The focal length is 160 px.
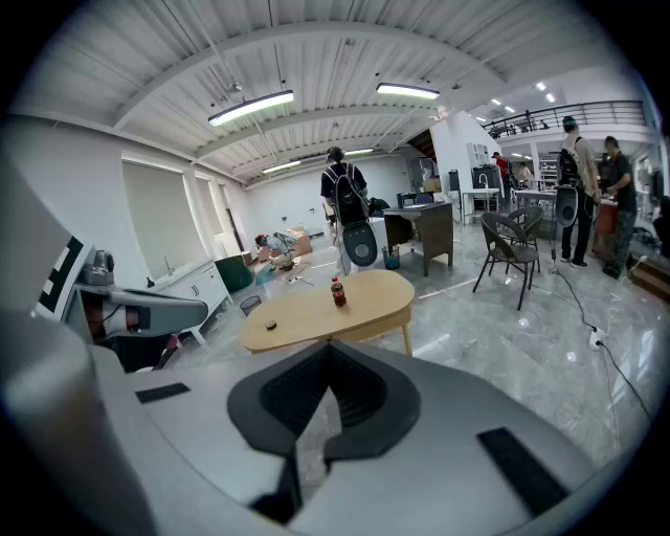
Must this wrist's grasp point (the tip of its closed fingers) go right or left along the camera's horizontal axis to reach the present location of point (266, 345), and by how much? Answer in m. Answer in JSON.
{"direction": "left", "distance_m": 0.297}

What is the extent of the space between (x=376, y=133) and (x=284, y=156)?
9.455ft

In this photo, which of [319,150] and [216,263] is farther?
[319,150]

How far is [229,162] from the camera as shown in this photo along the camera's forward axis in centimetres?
337.9

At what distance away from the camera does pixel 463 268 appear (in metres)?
1.564

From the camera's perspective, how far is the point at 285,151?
3901 mm

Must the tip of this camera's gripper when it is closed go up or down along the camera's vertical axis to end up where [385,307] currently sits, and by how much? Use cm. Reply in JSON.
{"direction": "down", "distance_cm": 14.7}

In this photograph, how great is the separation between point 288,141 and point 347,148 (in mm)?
1922

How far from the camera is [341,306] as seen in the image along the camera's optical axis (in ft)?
2.659

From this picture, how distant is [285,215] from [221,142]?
10.969ft

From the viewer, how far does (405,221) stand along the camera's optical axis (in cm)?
215.6

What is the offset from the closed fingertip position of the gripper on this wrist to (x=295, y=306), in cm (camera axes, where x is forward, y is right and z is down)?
(80.8, -21.5, 19.2)

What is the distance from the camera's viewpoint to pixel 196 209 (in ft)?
8.139

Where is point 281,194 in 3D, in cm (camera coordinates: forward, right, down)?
(526.9, -186.7, -255.7)

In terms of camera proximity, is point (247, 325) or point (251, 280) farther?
point (251, 280)

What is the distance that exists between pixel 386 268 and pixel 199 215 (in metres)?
3.600

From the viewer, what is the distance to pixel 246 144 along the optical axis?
9.493 ft

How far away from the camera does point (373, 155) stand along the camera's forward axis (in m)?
4.991

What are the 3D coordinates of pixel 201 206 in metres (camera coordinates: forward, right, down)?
(2.605, -2.714, -1.208)

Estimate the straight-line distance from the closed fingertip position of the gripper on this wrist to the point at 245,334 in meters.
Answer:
0.856

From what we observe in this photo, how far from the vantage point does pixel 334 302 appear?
82.0 centimetres

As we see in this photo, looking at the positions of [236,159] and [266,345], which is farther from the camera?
[236,159]

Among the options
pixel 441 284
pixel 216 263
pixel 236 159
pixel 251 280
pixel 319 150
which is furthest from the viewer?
pixel 319 150

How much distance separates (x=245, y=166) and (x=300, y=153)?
1.676m

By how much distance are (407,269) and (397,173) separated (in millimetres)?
5126

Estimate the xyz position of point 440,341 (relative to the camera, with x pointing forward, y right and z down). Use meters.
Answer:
(0.884, 0.719, 0.515)

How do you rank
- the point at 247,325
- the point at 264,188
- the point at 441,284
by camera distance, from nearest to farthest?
the point at 247,325 < the point at 441,284 < the point at 264,188
